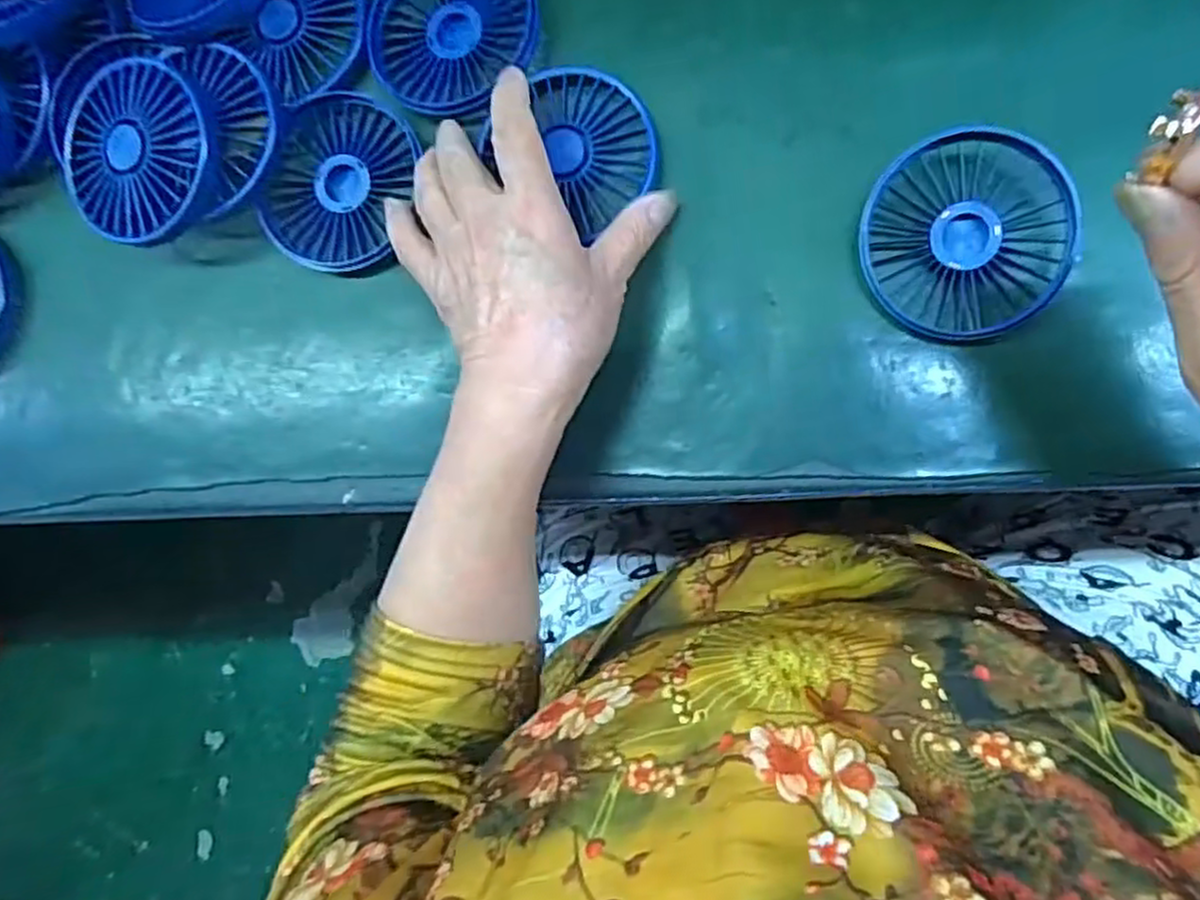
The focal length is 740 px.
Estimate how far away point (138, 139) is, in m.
0.358
